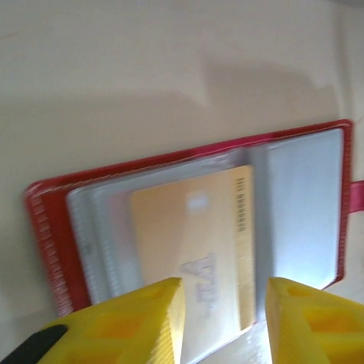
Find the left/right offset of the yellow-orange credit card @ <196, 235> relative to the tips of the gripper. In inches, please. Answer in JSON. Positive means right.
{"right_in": -0.5}
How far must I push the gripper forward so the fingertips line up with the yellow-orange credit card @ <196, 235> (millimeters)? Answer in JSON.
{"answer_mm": 32}
